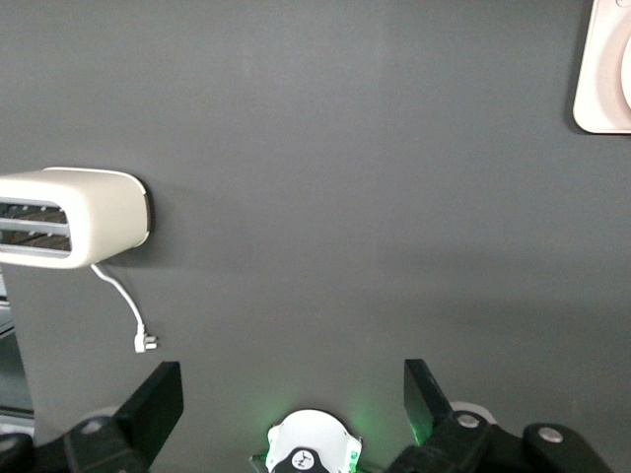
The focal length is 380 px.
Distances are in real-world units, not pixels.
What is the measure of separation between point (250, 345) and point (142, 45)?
0.550m

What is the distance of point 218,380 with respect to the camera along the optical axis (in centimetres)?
76.5

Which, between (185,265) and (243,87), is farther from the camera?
(185,265)

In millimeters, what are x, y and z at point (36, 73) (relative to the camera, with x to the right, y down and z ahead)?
(-485, -288, 653)

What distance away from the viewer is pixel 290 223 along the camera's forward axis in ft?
2.131

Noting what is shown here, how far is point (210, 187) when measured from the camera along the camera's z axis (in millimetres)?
657

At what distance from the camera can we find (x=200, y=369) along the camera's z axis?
765mm

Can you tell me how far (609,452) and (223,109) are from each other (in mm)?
881

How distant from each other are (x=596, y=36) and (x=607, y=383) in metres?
0.536

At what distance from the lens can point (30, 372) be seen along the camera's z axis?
849mm

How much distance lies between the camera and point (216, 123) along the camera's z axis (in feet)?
2.050

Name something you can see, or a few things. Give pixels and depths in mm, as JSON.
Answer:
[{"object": "cream toaster", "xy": [74, 217], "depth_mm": 525}]

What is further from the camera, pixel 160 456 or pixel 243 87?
pixel 160 456

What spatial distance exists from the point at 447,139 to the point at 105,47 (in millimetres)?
568

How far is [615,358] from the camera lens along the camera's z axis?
0.616 metres

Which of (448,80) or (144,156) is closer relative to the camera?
(448,80)

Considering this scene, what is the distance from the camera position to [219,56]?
59.5 cm

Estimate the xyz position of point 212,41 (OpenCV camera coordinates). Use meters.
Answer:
(-0.165, -0.310, 0.591)
